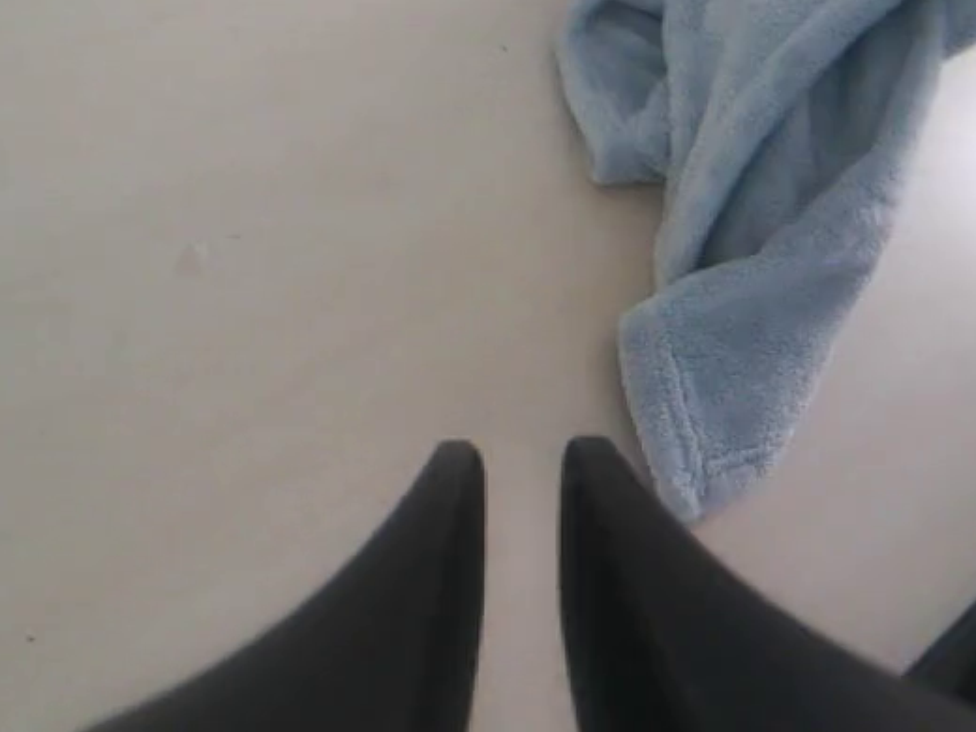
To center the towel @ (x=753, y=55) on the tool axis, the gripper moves 10.2 cm to the right and 3.0 cm up.
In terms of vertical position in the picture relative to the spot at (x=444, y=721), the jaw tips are further up.
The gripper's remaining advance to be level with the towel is 32.6 cm.
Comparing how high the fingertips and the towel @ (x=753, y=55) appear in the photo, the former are lower.
